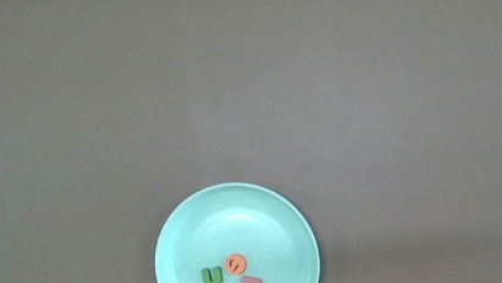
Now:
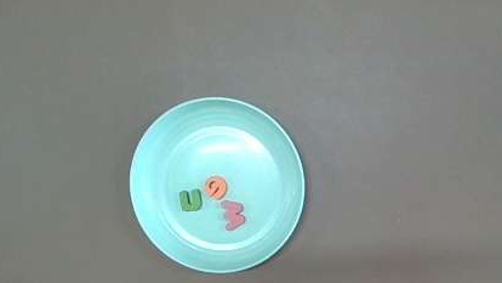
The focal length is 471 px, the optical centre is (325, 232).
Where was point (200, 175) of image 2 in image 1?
[220, 253]
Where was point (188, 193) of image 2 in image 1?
[210, 271]
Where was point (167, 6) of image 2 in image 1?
[185, 98]
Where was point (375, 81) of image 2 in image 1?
[382, 159]
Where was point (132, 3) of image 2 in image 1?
[153, 96]
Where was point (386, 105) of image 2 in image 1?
[393, 181]
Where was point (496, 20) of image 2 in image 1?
[495, 97]
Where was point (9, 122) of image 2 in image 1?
[41, 209]
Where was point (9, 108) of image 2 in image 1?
[41, 197]
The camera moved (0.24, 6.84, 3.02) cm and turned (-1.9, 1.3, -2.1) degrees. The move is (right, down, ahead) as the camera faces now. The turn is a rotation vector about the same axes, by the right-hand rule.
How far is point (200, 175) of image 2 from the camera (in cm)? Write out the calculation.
Match in image 1: (220, 253)
Lens distortion: small
Without the rotation = (220, 253) rotated by (1.9, -1.3, 2.1) degrees = (208, 233)
Parallax in y = 233 - 175 = 58 px
Pixels from centre = 233 - 232 = 1 px
Depth = (focal length × move down - pixels from centre × move ahead) / parallax = (471 × 6.84 - 1 × 3.02) / 58 = (3221.64 - 3.02) / 58 = 3218.62 / 58 = 55.5 cm
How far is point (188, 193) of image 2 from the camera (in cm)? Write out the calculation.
Match in image 1: (210, 271)
Lens distortion: small
Without the rotation = (210, 271) rotated by (1.9, -1.3, 2.1) degrees = (198, 251)
Parallax in y = 251 - 193 = 58 px
Pixels from centre = 251 - 232 = 19 px
Depth = (focal length × move down - pixels from centre × move ahead) / parallax = (471 × 6.84 - 19 × 3.02) / 58 = (3221.64 - 57.38) / 58 = 3164.26 / 58 = 54.6 cm
